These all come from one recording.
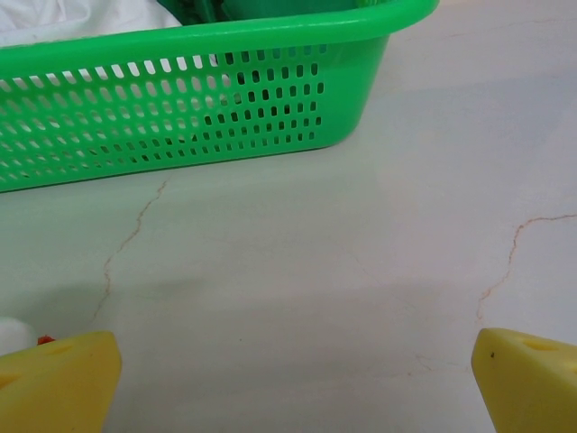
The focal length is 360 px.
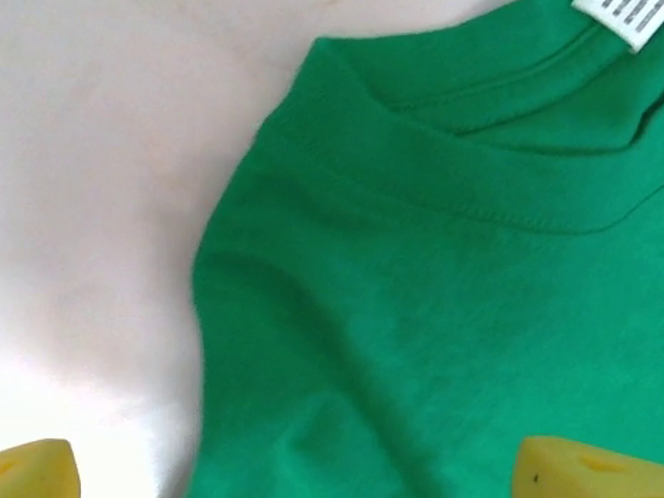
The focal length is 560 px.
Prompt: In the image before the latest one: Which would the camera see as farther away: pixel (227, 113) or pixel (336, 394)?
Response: Pixel (227, 113).

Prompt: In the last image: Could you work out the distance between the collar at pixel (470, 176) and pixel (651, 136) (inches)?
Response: 2.0 inches.

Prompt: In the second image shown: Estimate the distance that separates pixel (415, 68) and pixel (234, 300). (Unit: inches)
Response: 2.8 inches.

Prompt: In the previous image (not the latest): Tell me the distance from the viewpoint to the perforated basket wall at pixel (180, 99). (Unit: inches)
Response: 6.9 inches.

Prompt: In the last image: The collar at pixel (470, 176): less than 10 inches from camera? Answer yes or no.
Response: Yes.

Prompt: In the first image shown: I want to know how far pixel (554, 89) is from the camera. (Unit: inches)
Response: 10.4 inches.

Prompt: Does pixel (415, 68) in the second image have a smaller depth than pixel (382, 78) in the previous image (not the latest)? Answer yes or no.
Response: Yes.

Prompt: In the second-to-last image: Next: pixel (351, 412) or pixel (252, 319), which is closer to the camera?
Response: Pixel (351, 412).

